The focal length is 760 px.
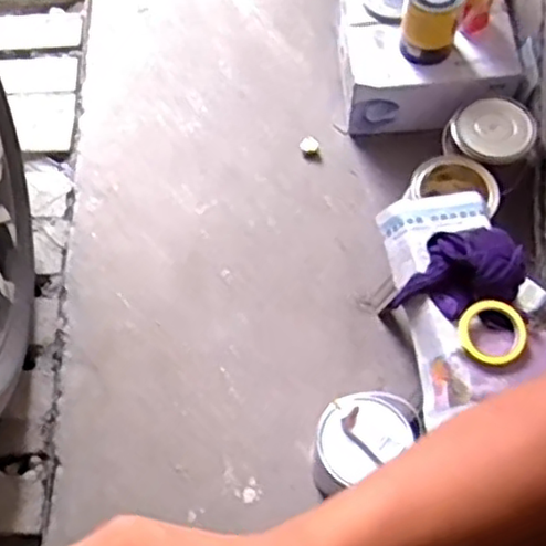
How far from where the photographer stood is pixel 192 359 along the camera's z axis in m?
1.433

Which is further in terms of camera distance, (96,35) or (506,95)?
(96,35)

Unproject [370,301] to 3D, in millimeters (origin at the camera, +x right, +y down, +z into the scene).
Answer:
(190, 56, 1496)

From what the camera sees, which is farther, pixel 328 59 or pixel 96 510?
pixel 328 59

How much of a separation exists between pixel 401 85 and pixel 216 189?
436mm

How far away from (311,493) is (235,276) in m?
0.451

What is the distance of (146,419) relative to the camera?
1.374 meters

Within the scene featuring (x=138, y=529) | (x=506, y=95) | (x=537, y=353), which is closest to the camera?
(x=138, y=529)

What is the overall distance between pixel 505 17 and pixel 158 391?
1.057 meters

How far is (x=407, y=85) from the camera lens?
1.572 meters

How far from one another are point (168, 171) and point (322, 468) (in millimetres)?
739

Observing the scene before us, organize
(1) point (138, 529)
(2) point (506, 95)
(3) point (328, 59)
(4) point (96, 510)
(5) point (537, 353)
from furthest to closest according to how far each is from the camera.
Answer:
1. (3) point (328, 59)
2. (2) point (506, 95)
3. (4) point (96, 510)
4. (5) point (537, 353)
5. (1) point (138, 529)

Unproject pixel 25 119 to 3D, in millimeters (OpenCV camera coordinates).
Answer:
(-565, -349, 1703)

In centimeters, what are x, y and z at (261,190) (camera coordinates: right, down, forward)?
(-2.7, -17.7, 163.3)

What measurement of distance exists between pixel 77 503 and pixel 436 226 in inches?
31.09

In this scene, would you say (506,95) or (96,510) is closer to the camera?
(96,510)

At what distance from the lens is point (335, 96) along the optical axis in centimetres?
168.8

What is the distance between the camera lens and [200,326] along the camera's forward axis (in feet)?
4.805

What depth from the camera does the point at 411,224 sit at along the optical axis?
1.283 m

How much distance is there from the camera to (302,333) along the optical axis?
148.3 centimetres

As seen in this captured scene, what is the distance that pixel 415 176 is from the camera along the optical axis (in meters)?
1.492

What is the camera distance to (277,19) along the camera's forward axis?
182.0 cm

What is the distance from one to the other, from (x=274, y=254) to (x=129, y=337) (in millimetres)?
343
